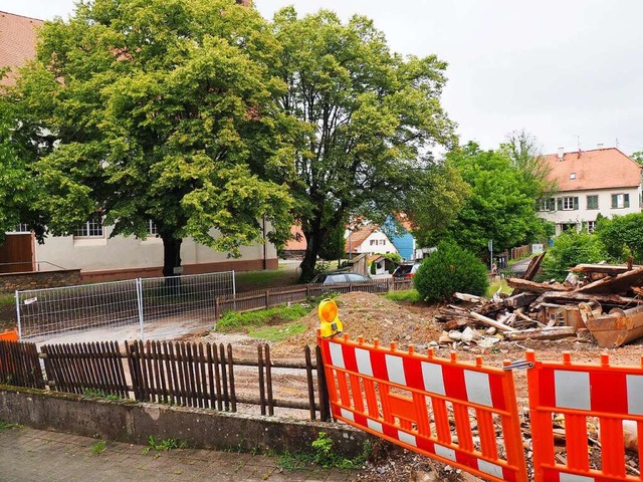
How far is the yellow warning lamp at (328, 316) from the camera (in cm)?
497.3
